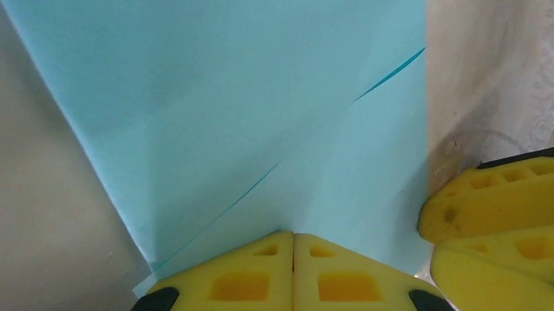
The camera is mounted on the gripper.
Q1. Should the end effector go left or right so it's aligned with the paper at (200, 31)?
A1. Left.

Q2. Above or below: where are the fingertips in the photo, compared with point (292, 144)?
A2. Below.

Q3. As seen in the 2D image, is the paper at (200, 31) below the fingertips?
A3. No.

